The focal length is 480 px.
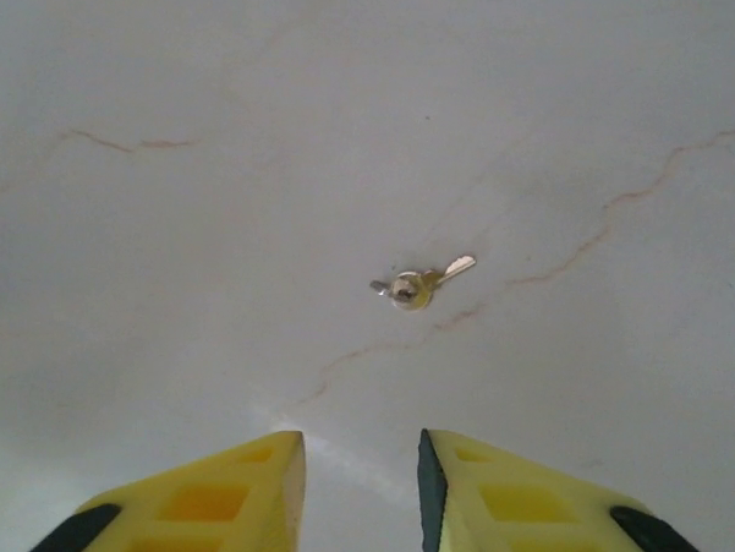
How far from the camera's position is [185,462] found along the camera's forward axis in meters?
0.210

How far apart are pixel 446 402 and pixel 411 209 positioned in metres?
0.067

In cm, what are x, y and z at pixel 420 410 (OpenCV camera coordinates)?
(1.9, 4.8, 16.9)

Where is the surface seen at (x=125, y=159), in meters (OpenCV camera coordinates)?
(-0.102, -0.049, 0.199)

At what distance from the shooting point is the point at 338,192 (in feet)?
0.555

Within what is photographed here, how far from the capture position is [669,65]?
0.434 feet

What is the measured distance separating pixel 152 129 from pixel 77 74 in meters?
0.047

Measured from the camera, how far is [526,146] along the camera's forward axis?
147mm

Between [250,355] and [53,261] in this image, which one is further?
[53,261]

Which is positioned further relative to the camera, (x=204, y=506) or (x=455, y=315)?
(x=455, y=315)

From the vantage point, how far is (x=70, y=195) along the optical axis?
21.2 centimetres

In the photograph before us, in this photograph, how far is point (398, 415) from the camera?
0.172 metres

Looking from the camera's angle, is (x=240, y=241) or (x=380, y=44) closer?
(x=380, y=44)

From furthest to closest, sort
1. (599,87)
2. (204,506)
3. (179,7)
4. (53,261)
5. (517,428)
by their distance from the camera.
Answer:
1. (53,261)
2. (179,7)
3. (517,428)
4. (599,87)
5. (204,506)

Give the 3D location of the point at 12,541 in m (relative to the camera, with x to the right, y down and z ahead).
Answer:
(-0.199, 0.149, 0.260)

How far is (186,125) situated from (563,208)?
0.464ft

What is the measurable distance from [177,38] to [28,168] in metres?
0.101

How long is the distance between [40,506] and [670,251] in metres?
0.312

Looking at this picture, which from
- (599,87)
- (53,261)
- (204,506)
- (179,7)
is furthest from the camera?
(53,261)

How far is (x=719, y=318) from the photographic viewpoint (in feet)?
0.445

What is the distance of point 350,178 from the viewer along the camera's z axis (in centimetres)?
16.7

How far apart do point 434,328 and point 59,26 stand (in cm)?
20.2

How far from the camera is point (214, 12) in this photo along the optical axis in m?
0.176
